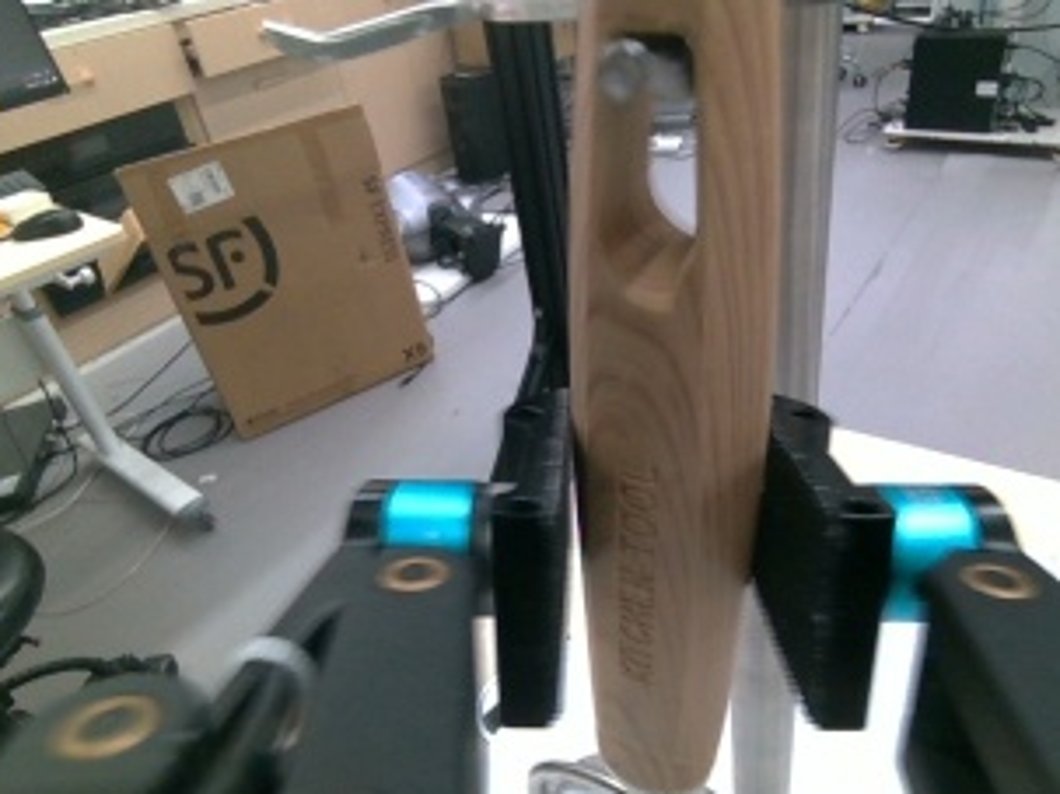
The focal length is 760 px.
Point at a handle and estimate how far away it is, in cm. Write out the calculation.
Pixel: (673, 288)
Edge pixels: (575, 397), (767, 397)
Apparent size = 767 − 575 = 192 px
True size ≈ 2.3 cm
Distance = focal length × true size ÷ apparent size = 760 × 2.3 ÷ 192 = 9.1 cm
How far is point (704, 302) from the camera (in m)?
0.084
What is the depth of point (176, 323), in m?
2.436
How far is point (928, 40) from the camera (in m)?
2.640
